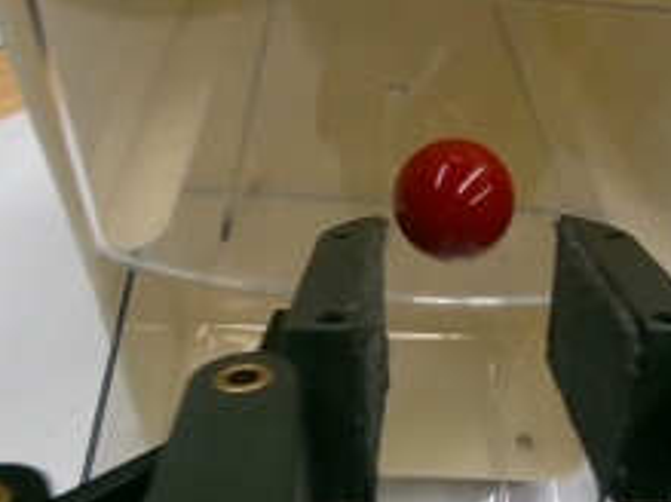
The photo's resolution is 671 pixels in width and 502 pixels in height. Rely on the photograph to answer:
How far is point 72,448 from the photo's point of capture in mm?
216

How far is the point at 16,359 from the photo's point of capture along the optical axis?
0.241 meters

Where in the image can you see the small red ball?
(451, 197)

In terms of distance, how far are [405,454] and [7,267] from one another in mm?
173

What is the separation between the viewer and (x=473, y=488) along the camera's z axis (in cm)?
20.7

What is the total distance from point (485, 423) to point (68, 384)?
140 mm

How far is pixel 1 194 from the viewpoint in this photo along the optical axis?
0.307 meters

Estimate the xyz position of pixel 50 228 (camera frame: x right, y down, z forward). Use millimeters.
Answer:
(-115, -9, 292)

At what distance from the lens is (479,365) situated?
22.9cm

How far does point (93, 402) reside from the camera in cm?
22.9

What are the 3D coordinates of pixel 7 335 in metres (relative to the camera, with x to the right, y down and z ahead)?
(-0.114, 0.030, 0.249)

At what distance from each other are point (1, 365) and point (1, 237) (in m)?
0.068

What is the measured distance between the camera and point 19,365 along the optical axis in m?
0.239

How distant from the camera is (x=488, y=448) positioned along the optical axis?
0.201m
